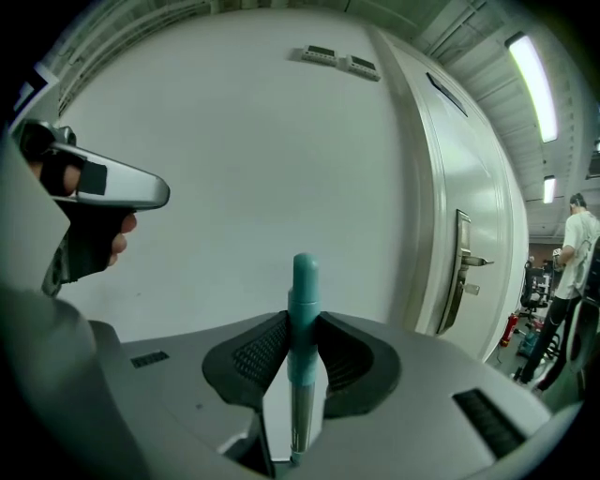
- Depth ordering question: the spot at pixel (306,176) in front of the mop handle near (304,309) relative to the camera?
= Nope.
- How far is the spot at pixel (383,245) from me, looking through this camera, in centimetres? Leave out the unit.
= 22.0
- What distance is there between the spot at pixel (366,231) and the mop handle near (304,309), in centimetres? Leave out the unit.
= 17.0
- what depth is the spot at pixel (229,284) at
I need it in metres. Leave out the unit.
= 0.185
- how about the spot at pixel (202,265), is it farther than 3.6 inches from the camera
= Yep.
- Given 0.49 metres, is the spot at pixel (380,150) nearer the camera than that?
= Yep.
